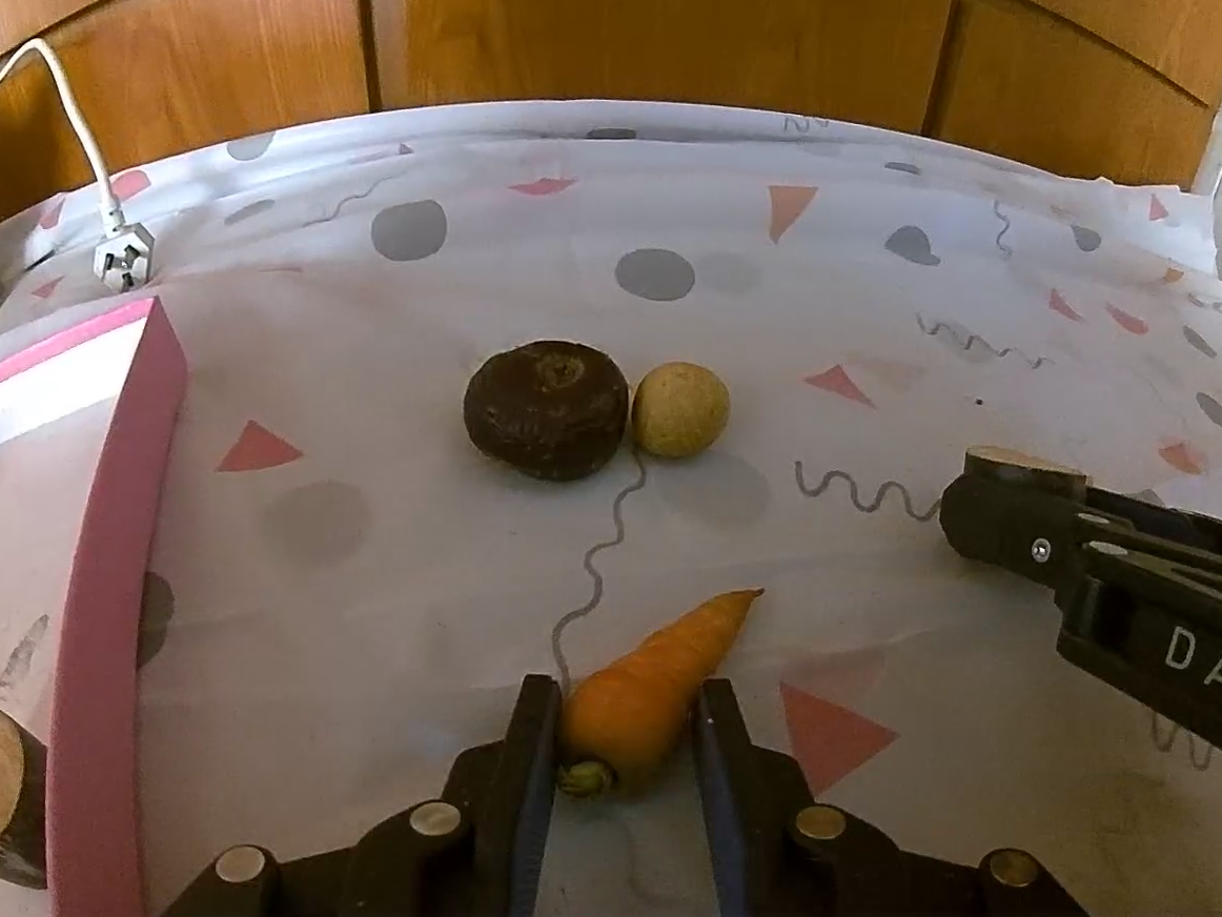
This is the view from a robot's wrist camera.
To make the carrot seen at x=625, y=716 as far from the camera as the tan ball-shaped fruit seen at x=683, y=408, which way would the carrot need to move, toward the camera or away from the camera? Away from the camera.
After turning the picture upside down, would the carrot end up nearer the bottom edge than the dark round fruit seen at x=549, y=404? No.
